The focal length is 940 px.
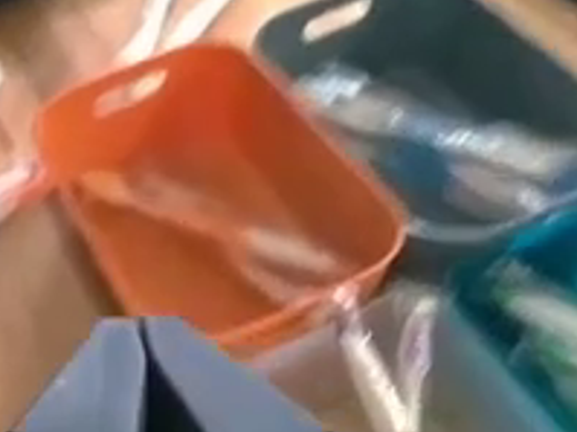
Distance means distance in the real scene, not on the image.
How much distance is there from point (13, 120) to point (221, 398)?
1.996 feet

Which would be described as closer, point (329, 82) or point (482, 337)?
point (482, 337)

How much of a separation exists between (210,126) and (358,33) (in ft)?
0.381

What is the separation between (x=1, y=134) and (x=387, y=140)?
10.30 inches

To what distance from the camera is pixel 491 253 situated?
1.658ft

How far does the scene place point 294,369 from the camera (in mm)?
476

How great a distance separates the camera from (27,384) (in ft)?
1.698

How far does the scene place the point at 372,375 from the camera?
0.454m

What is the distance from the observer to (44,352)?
53.2 centimetres

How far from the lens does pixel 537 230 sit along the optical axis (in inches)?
20.19

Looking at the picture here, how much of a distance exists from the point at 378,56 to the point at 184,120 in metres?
0.141

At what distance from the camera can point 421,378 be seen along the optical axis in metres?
0.472

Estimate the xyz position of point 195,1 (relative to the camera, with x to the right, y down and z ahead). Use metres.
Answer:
(-0.074, -0.169, 0.741)

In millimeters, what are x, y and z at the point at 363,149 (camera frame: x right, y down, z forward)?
(44, -42, 619)

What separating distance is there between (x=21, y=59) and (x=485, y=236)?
0.380 metres

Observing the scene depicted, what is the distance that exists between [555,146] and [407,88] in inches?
4.89

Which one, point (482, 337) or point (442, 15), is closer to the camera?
point (482, 337)

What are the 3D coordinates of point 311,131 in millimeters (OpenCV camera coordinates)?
(10, -48, 547)

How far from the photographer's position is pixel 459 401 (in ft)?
1.608

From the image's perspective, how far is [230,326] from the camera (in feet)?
1.764
